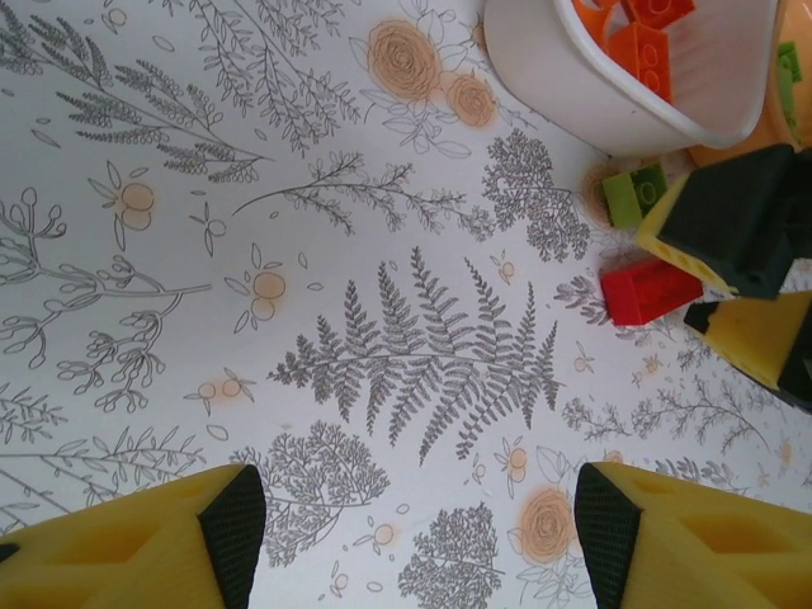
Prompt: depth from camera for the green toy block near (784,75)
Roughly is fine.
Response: 36 cm

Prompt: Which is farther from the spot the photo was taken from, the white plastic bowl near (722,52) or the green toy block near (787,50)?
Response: the green toy block

